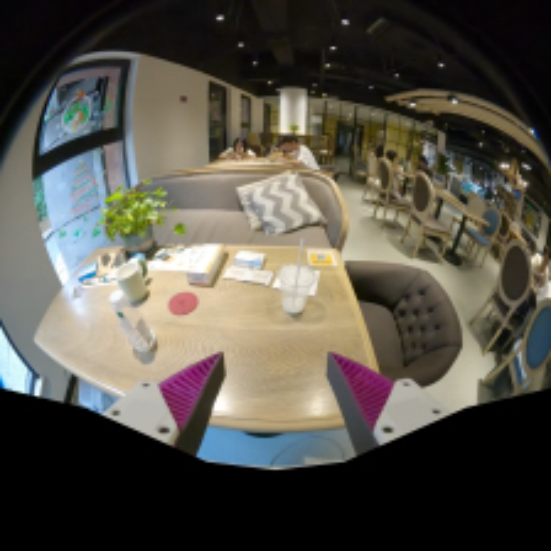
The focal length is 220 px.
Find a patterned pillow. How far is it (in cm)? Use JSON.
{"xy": [279, 202], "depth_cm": 133.9}
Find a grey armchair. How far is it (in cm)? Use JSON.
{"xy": [409, 316], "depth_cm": 77.9}
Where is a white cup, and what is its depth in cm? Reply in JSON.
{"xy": [296, 291], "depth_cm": 50.3}
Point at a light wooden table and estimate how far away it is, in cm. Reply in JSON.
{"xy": [247, 345], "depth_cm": 46.4}
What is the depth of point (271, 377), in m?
0.40
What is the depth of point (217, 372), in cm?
13.2
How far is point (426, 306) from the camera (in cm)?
69.6
